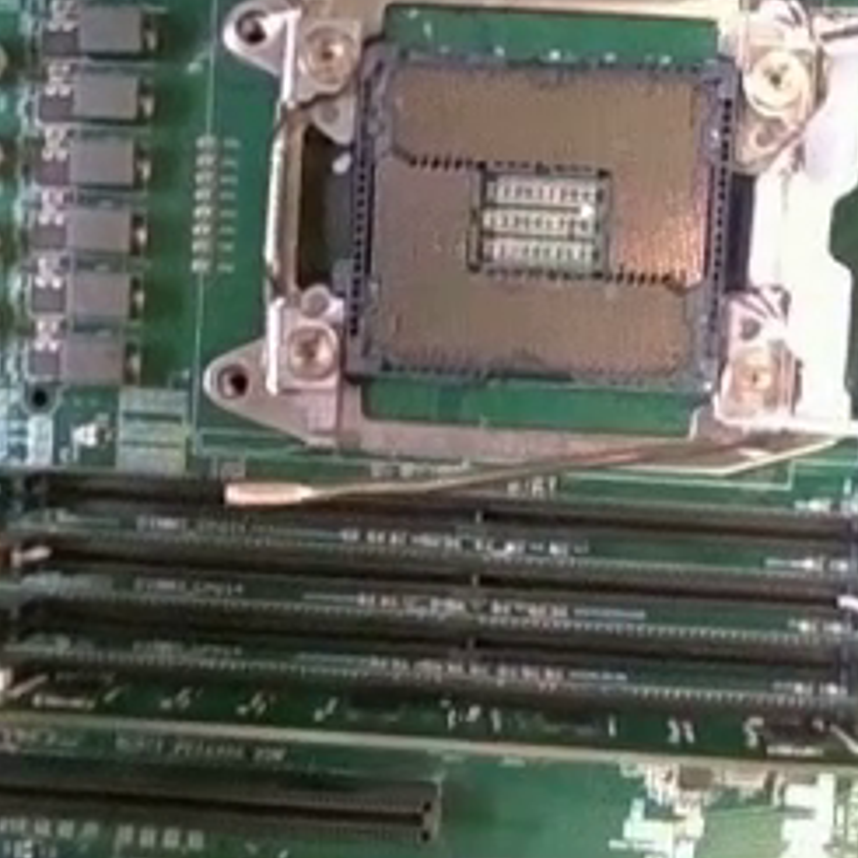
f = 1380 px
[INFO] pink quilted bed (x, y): no pink quilted bed visible
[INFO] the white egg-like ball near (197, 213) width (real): not in the image
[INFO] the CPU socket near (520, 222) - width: 6cm
